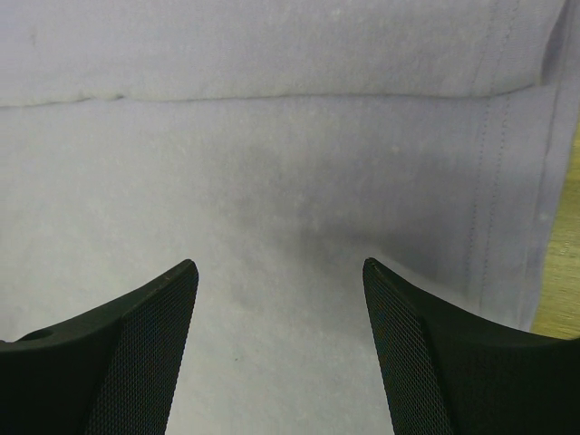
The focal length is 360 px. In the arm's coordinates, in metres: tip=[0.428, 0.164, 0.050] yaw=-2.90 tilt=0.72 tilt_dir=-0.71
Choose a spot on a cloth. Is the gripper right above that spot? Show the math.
Cloth: at (272, 180)
Spot straight below the gripper: (309, 241)
Gap right in the image ≈ -0.020 m
Gap up in the image ≈ 0.029 m
Image right, in the arm's axes = (cos(yaw), sin(yaw)) = (cos(-2.90), sin(-2.90)) = (-0.971, -0.239)
Image up, in the arm's axes = (-sin(yaw), cos(yaw)) = (0.239, -0.971)
Move = gap right × image right + gap up × image up = -0.020 × (-0.971, -0.239) + 0.029 × (0.239, -0.971) = (0.026, -0.023) m
Goal = tip + move = (0.428, 0.164) + (0.026, -0.023) = (0.454, 0.141) m
Distance to move = √(0.026² + (-0.023)²) = 0.035 m
Lined up (within 0.02 m)? 0.035 ≥ 0.02, so no
